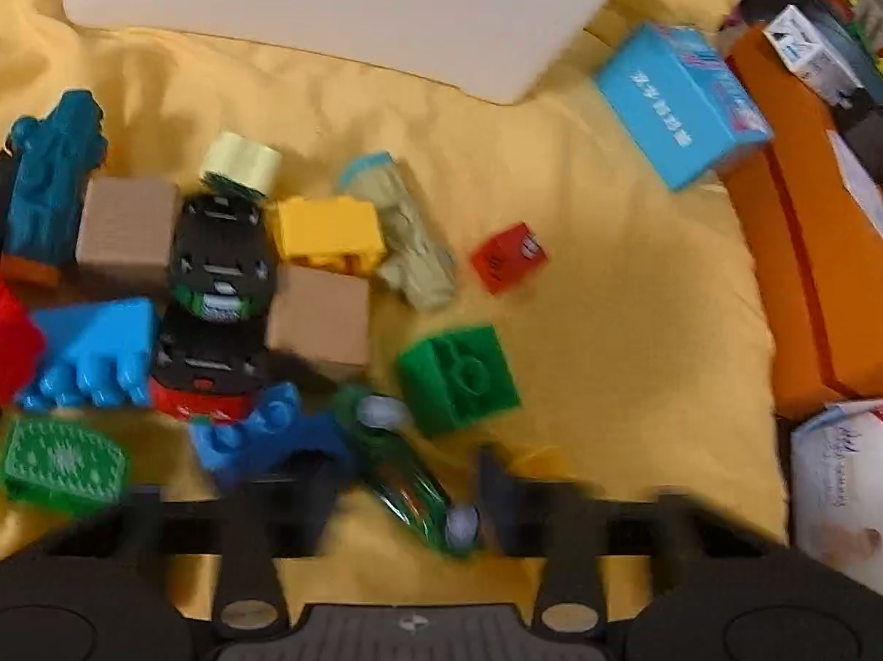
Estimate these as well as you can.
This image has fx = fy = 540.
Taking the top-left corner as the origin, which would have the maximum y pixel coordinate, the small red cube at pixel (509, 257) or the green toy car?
the green toy car
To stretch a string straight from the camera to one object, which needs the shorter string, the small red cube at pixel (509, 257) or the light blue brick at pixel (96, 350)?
the light blue brick
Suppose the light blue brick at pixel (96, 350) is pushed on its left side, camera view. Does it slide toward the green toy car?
yes
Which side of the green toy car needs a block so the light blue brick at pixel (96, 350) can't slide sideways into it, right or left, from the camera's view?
left
